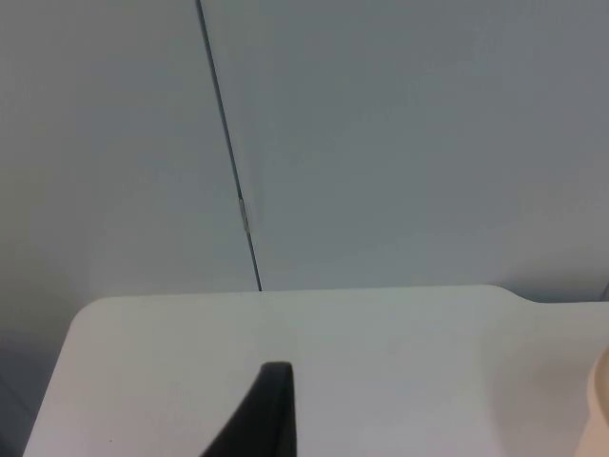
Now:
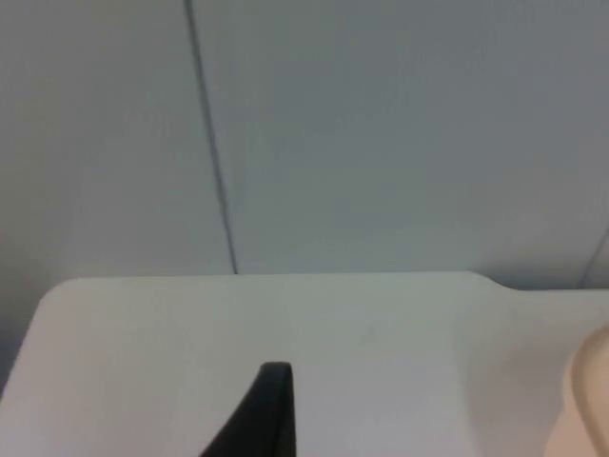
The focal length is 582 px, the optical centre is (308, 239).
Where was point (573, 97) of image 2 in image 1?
[587, 110]
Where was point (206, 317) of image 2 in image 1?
[231, 334]
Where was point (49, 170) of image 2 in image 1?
[80, 193]
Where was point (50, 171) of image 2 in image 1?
[82, 194]
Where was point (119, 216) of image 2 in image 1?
[147, 236]
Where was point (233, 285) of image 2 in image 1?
[257, 302]
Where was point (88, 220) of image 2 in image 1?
[117, 240]
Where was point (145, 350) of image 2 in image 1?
[172, 367]
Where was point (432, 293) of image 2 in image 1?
[454, 307]
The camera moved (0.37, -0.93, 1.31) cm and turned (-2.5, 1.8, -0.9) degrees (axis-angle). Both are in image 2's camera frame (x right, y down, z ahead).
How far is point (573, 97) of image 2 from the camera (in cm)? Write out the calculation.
In image 1: (587, 110)
Lens distortion: small
Without the rotation = (587, 110) rotated by (2.5, -1.8, 0.9) degrees = (570, 89)
Parallax in y = 89 - 97 = -8 px, too small to triangulate
Depth: about 48.0 cm
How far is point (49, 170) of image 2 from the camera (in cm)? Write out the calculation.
In image 1: (80, 193)
Lens distortion: small
Without the rotation = (80, 193) rotated by (2.5, -1.8, 0.9) degrees = (59, 163)
Parallax in x = 59 - 49 = 10 px
Pixels from centre = 59 - 308 = -249 px
Depth = (focal length * move right - pixels from centre * move ahead) / parallax = (582 * 0.37 - (-249) * 1.31) / 10 = (215.34 - (-326.19)) / 10 = 541.53 / 10 = 54.2 cm
